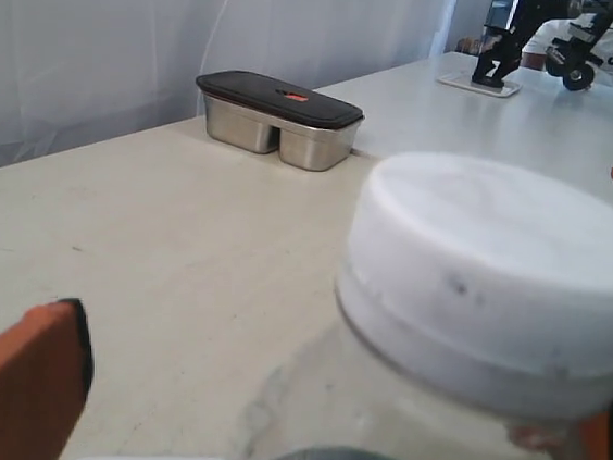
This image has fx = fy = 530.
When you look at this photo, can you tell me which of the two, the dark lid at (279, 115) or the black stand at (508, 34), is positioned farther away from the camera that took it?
The black stand.

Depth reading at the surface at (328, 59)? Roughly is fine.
Approx. 117 cm.

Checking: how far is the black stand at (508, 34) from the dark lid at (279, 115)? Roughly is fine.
Approx. 84 cm.

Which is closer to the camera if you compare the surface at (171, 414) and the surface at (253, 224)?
The surface at (171, 414).

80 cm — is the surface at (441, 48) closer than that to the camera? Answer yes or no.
No.

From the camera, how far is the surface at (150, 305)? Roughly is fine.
Approx. 41 cm.

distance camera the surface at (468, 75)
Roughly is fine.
Approx. 139 cm.

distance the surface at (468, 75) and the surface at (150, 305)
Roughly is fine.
Approx. 121 cm.

